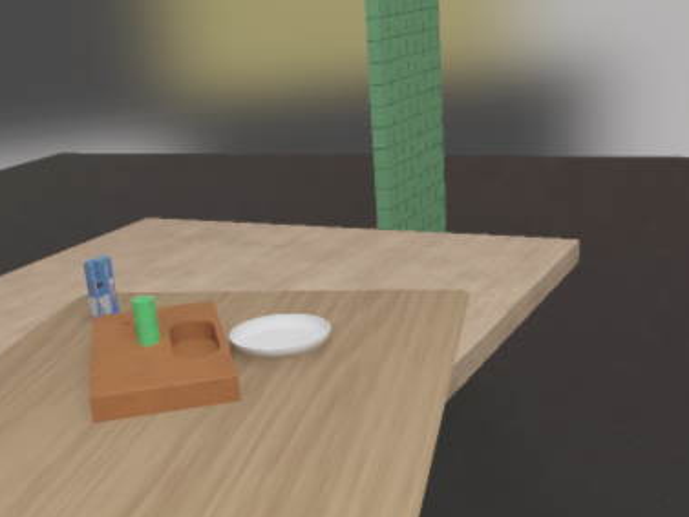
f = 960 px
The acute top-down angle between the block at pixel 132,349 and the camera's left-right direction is 77 degrees.
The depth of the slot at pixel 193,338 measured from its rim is 1.9 centimeters.
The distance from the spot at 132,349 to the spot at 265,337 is 13.2 centimeters.
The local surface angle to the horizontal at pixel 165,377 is 1 degree.
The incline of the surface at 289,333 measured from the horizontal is 3 degrees.
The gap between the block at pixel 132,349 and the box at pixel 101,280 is 3.7 centimeters.
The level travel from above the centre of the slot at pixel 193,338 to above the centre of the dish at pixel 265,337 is 8.1 centimeters.
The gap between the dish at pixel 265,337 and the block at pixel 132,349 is 0.5 centimeters.
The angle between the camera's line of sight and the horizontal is 16 degrees.
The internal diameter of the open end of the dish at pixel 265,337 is 9.1 centimeters.
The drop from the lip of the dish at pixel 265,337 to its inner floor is 1.1 centimeters.
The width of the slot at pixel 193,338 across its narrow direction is 4.3 centimeters.
